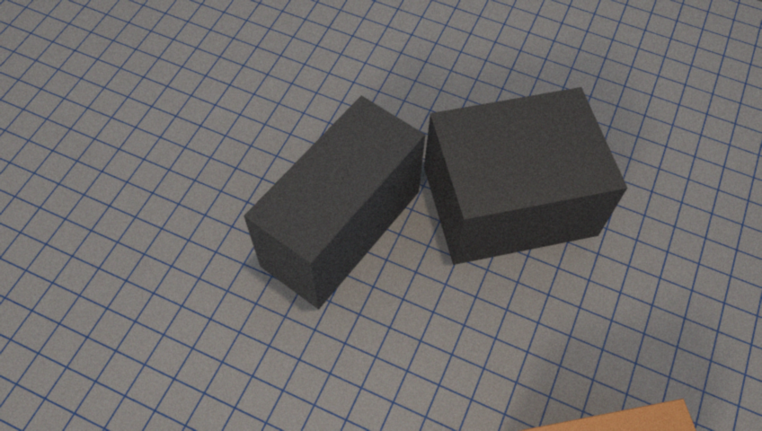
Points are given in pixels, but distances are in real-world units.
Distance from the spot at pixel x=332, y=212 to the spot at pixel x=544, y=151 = 118 mm
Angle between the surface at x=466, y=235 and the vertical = 0 deg
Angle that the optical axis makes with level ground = 61 deg
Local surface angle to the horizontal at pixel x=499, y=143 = 0 deg
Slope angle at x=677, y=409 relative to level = 0 deg
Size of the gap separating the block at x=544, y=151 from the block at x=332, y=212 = 7 mm
